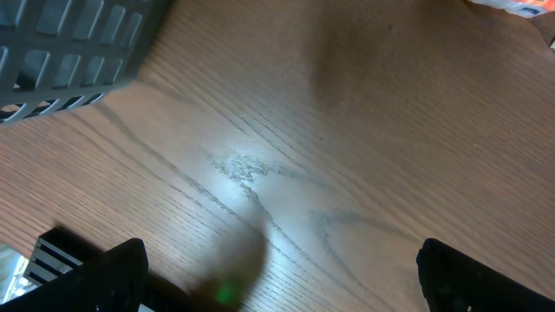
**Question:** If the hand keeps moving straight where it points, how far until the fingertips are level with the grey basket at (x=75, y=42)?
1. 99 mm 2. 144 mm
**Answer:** 1

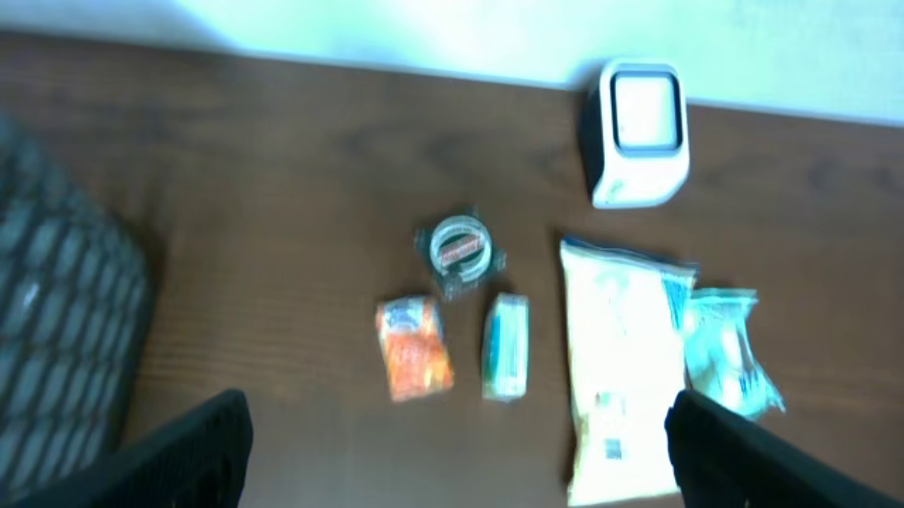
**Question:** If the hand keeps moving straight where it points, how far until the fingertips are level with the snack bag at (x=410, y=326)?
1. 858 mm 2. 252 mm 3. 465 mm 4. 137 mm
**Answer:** 2

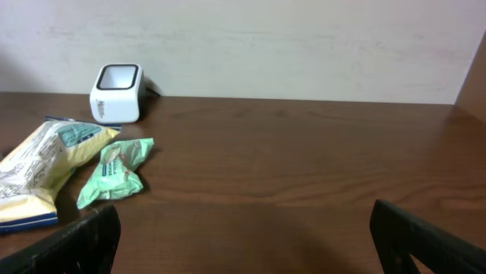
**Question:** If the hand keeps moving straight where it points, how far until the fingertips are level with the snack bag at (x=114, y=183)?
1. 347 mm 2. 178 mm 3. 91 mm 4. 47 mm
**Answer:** 2

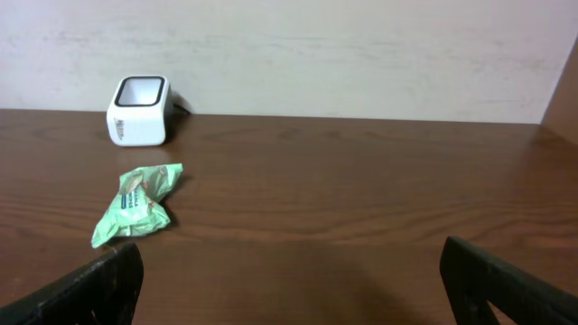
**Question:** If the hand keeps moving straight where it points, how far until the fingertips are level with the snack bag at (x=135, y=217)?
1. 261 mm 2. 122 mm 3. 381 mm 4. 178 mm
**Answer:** 4

